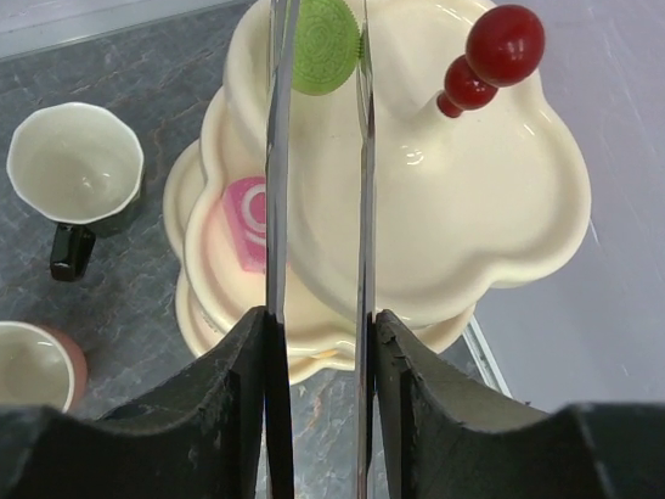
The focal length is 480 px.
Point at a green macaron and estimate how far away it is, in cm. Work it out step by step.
Position in the image: (327, 29)
Edge pixels: (296, 38), (359, 42)
Size in pixels = √((359 − 296)² + (42 − 38)²) = 63 px
True size ≈ 2.7 cm
Distance from the camera = focal length × true size / size in pixels = 480 × 2.7 / 63 = 20.6 cm
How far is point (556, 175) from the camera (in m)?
0.263
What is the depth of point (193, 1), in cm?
48.2
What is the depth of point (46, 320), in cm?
39.9
